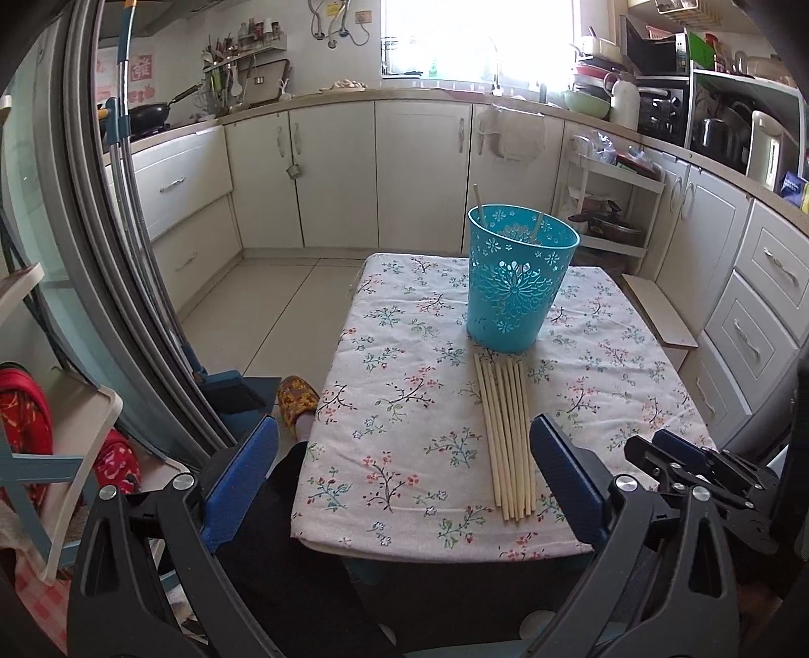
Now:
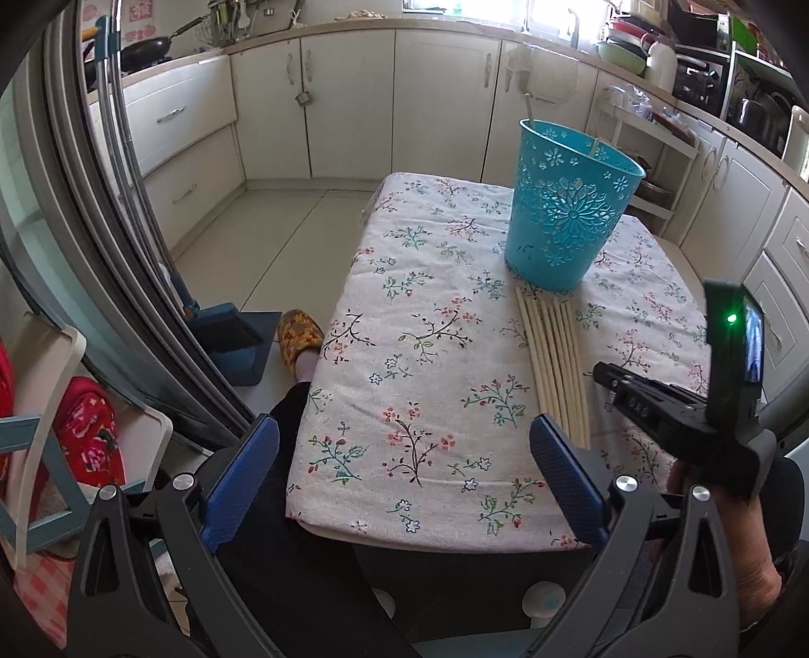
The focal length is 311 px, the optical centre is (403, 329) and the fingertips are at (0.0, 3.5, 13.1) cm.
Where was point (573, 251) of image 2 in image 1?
[519, 319]
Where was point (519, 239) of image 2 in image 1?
[474, 313]
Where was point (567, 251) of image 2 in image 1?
[514, 319]
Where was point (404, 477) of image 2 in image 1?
[379, 505]
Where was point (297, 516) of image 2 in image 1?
[298, 535]
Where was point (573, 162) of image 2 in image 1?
[508, 248]
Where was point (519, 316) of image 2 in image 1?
[475, 378]
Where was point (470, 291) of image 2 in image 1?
[435, 360]
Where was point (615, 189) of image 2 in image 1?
[547, 264]
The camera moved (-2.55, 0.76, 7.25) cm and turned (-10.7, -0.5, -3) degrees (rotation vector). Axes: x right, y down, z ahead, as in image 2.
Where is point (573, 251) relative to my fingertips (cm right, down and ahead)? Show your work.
Match in image 1: (519, 319)
Lens distortion: too large to triangulate
Depth ≈ 26.3 cm
Right of the camera ≈ 16.6 cm
Down from the camera ≈ -7.6 cm
From the fingertips = (right, down, depth) - fingertips = (16.6, -7.6, 26.3) - (0.0, 3.5, 13.1) = (16.6, -11.1, 13.2) cm
Between the fingers? no
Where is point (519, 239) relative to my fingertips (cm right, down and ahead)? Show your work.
Match in image 1: (474, 313)
Lens distortion: too large to triangulate
Depth ≈ 29.9 cm
Right of the camera ≈ 12.1 cm
Down from the camera ≈ -9.4 cm
From the fingertips = (right, down, depth) - fingertips = (12.1, -9.4, 29.9) - (0.0, 3.5, 13.1) = (12.1, -12.9, 16.8) cm
Between the fingers? no
